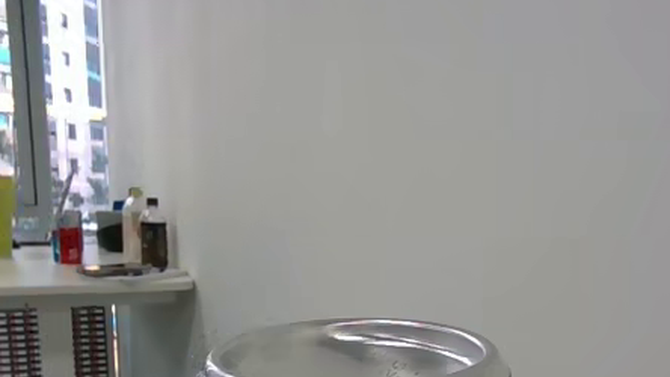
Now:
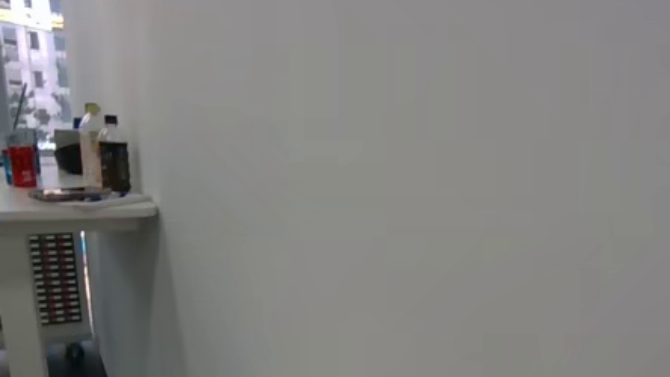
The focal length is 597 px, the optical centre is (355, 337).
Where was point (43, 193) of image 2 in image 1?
[86, 269]
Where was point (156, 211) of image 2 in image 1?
[192, 285]
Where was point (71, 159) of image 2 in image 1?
[112, 238]
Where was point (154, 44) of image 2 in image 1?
[197, 135]
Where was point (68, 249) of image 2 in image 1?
[100, 323]
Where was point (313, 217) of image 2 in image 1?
[349, 287]
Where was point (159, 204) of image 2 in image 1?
[195, 278]
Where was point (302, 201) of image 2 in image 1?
[339, 273]
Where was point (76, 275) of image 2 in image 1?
[106, 348]
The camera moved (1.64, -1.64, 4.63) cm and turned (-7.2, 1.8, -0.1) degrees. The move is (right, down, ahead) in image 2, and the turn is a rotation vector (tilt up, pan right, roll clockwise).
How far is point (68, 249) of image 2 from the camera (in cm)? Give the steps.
Same point in image 1: (100, 323)
Lens distortion: small
With the camera's turn undone = (100, 323) rotated by (7.2, -1.8, 0.1) degrees = (75, 246)
Shift in x = 75 - 68 = 7 px, too small to triangulate
Depth ≈ 313.0 cm
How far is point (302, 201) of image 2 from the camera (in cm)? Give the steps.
Same point in image 1: (339, 273)
Lens distortion: small
With the camera's turn undone = (339, 273) rotated by (7.2, -1.8, 0.1) degrees = (320, 195)
Shift in x = 320 - 302 = 18 px
Pixels from centre = 320 - 355 = -35 px
Depth = (focal length * move right - pixels from centre * move ahead) / shift = (597 * 1.64 - (-35) * 4.63) / 18 = (979.08 - (-162.05)) / 18 = 1141.13 / 18 = 63.4 cm
